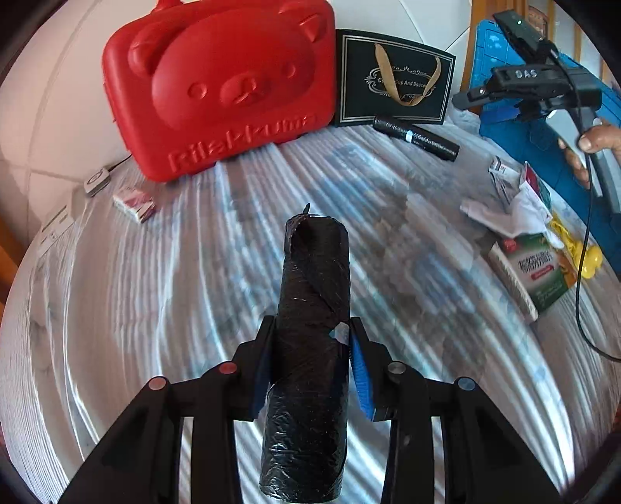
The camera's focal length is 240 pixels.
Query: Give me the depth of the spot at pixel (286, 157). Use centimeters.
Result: 29.0 centimeters
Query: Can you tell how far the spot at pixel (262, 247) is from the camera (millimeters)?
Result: 201 millimeters
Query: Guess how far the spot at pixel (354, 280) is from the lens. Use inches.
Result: 7.0 inches
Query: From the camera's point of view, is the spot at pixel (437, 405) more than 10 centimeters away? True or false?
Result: False
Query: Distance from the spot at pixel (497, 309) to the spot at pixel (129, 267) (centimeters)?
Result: 34.5 centimeters
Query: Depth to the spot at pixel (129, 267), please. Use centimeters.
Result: 19.0 centimeters
